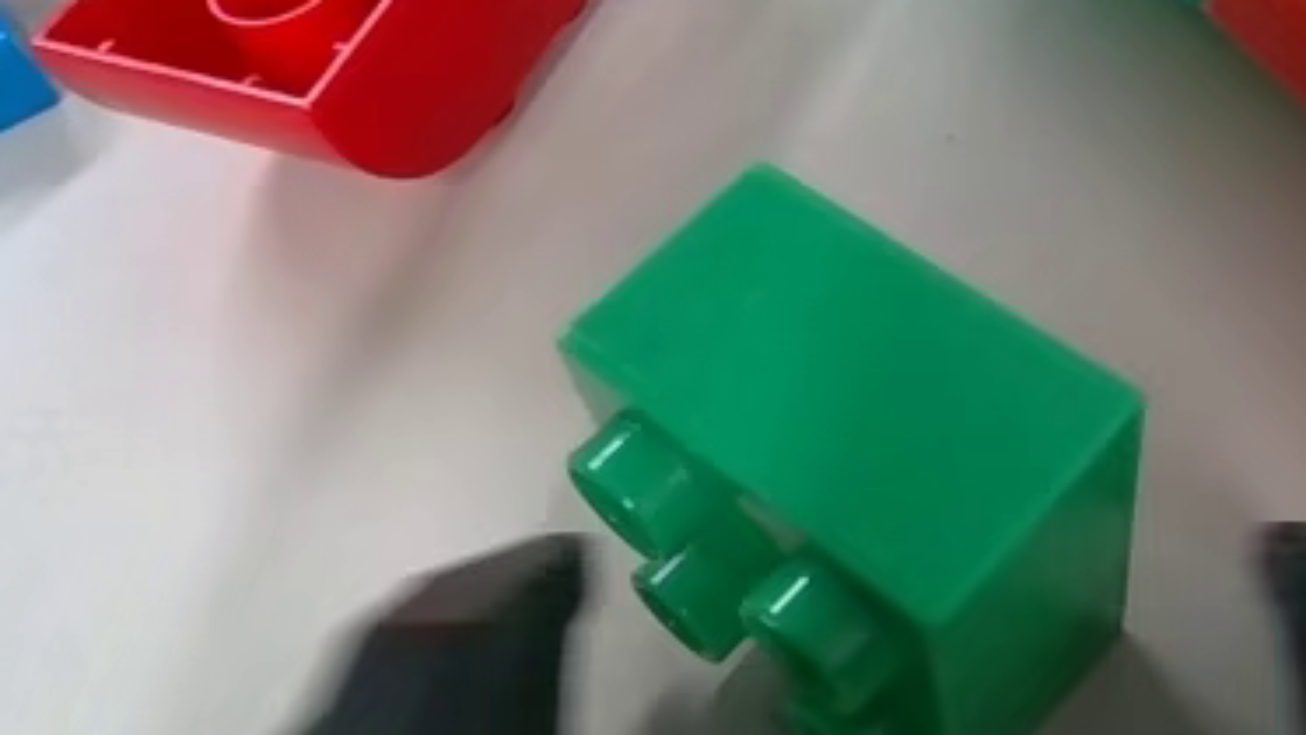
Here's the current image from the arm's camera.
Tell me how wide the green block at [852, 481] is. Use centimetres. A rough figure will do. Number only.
4
